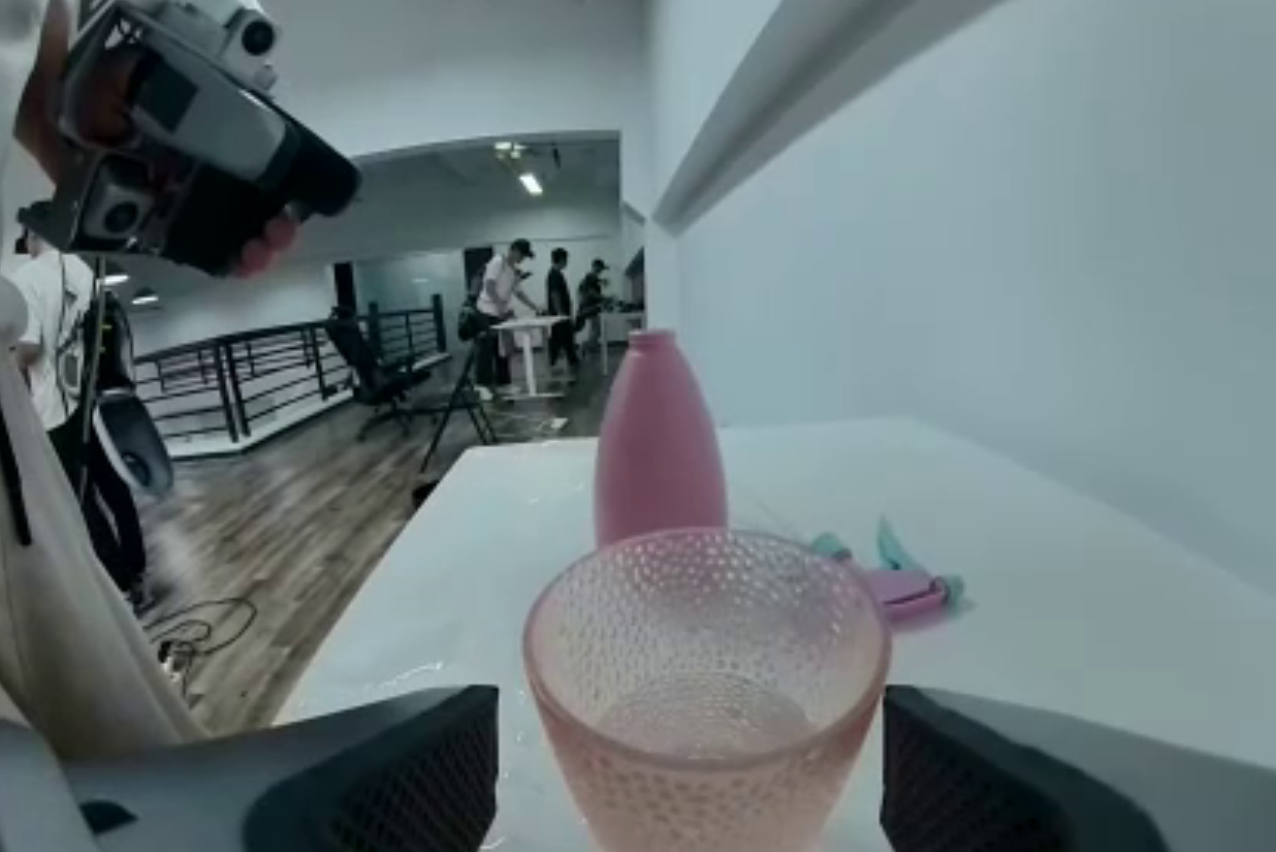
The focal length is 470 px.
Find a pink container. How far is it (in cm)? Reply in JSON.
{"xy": [658, 478], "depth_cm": 25.7}
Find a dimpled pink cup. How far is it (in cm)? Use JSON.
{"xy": [704, 670], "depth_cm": 13.2}
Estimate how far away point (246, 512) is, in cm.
225.0
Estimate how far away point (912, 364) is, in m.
0.721
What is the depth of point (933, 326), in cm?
65.4
